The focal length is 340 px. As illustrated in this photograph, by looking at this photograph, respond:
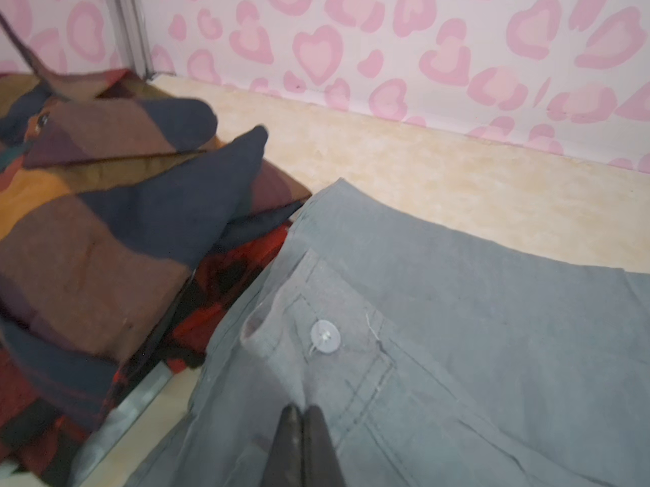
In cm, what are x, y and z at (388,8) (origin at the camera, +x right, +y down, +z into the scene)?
(8.0, -28.4, 43.4)

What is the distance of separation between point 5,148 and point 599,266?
48.9cm

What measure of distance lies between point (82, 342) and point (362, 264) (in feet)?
0.689

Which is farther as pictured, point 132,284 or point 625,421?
point 625,421

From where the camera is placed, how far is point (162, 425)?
19.5 centimetres

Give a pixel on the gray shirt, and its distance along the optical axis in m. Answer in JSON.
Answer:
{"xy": [509, 349], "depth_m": 0.266}

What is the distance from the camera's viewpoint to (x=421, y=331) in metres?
0.264

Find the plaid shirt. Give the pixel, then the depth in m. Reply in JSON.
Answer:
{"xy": [64, 223], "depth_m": 0.160}

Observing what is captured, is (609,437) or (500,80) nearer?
(609,437)

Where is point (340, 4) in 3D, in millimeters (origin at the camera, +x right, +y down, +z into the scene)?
(18, -295, 441)

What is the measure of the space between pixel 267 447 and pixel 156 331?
78 millimetres

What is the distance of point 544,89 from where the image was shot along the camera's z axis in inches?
18.30

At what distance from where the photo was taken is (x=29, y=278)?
142mm

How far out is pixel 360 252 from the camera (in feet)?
1.001

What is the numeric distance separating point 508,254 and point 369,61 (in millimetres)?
310

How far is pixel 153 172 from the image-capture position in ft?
0.743

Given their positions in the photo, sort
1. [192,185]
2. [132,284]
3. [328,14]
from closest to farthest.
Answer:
[132,284] → [192,185] → [328,14]

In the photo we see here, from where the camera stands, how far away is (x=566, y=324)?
28.9 cm

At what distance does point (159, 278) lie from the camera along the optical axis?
15.6 cm
